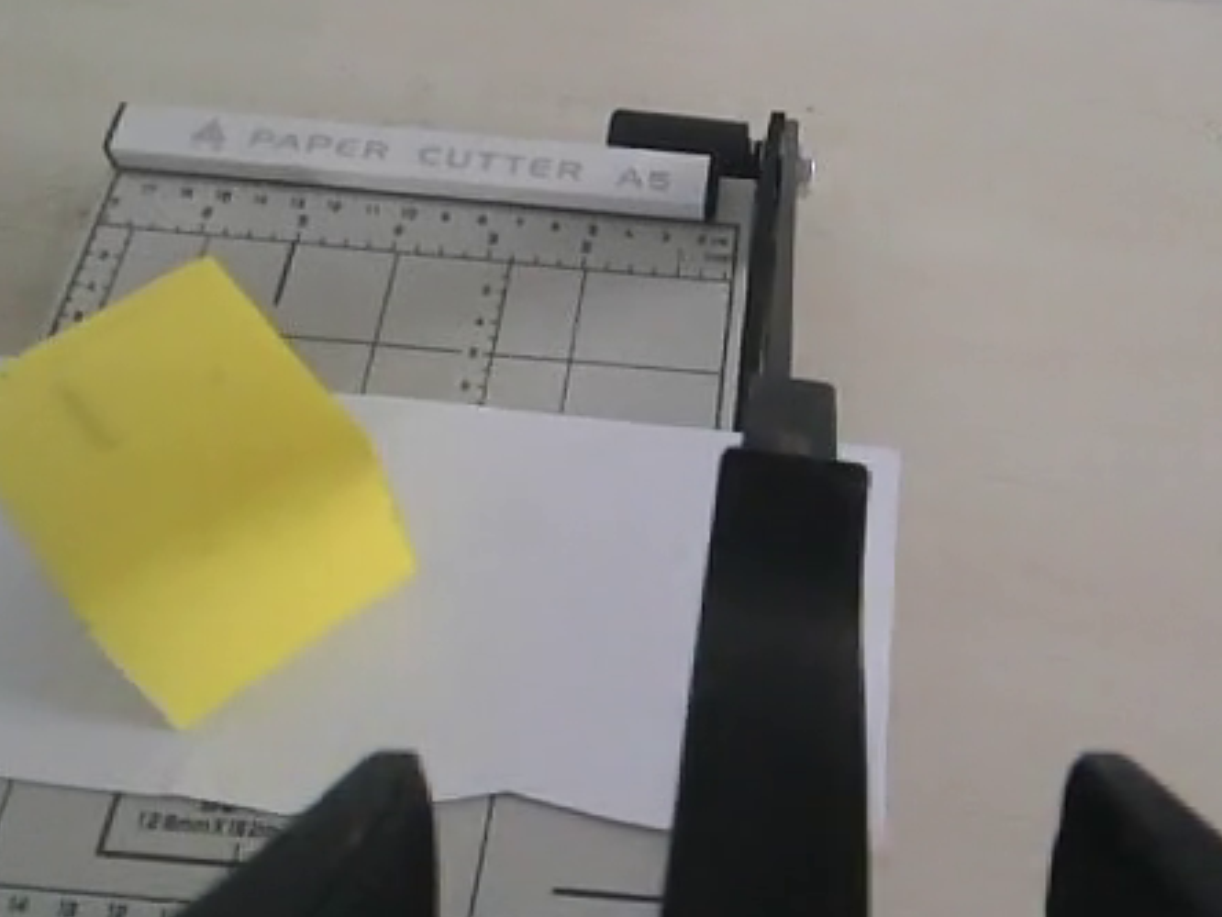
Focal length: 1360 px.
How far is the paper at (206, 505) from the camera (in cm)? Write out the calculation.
True span ≈ 8.1 cm
Endpoints: (80, 326), (305, 645)
Apparent span = √((305 - 80)² + (645 - 326)²) = 390 px
Depth = focal length × true span / apparent span = 1360 × 8.1 / 390 = 28.2 cm
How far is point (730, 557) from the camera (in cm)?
15.8
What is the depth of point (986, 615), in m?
0.359
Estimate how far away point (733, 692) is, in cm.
14.3
